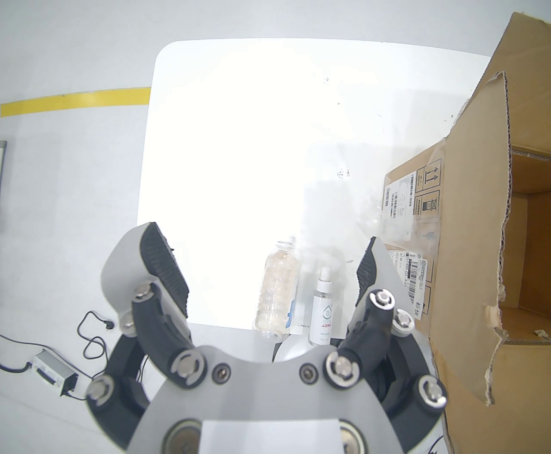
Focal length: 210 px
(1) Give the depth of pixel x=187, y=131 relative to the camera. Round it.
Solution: 42 cm
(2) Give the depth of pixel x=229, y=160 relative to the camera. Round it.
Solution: 41 cm
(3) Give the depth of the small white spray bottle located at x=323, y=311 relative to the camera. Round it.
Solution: 35 cm
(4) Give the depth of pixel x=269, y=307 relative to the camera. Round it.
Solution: 36 cm
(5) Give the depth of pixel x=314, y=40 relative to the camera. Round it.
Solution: 40 cm
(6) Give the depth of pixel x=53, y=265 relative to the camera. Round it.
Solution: 108 cm
